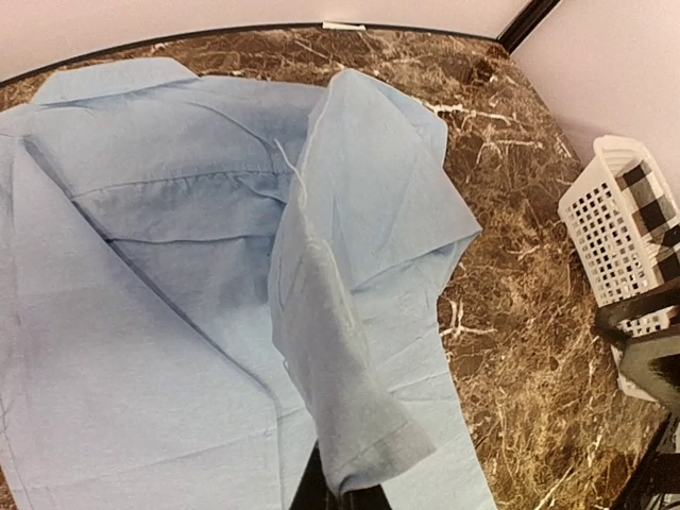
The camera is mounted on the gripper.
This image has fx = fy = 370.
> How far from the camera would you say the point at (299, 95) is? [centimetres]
31.2 cm, roughly.
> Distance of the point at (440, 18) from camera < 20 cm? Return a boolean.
false
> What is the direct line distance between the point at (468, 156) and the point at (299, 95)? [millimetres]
Best guess: 199 mm.
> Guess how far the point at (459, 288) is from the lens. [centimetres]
It's 31.5 cm away.
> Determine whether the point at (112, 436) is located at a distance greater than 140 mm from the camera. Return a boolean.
true
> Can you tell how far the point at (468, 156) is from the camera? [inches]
Approximately 15.0 in.
